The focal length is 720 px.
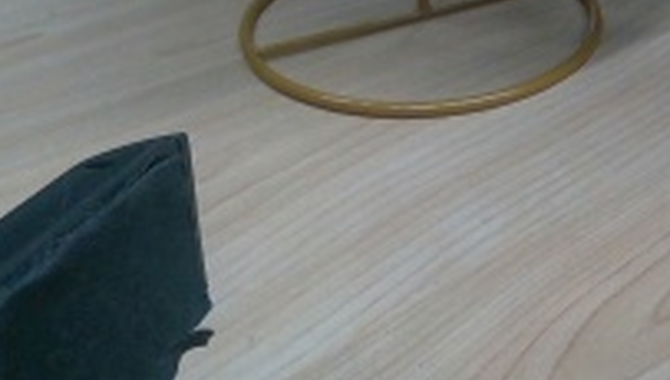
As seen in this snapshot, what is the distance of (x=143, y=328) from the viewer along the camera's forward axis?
0.083 meters

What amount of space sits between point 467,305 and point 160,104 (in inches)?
6.05

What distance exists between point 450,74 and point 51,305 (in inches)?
8.95

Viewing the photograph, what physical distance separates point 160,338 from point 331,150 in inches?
6.62

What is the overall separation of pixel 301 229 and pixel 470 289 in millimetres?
56

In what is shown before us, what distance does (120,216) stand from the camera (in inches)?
3.08

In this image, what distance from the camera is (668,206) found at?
0.674 ft

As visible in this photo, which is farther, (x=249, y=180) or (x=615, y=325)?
(x=249, y=180)

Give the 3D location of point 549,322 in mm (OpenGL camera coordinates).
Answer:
(55, -34, -180)

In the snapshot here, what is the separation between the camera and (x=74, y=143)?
27.4cm

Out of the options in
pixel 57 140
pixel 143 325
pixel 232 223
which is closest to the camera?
pixel 143 325

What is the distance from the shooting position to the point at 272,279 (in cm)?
20.8

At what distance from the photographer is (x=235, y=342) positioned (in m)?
0.193

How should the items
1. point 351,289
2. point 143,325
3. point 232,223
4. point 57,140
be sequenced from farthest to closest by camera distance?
point 57,140
point 232,223
point 351,289
point 143,325

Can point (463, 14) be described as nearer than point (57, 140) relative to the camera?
No

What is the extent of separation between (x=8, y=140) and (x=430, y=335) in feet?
0.584

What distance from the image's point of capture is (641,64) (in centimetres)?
26.8

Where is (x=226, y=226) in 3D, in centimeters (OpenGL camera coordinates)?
(-3.1, -1.1, -22.8)

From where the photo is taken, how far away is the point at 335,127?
261 mm

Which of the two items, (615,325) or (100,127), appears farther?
(100,127)

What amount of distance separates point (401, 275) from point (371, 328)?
0.019 metres

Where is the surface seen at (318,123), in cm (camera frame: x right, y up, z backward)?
(-0.5, 2.4, -26.3)

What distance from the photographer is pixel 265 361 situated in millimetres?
186
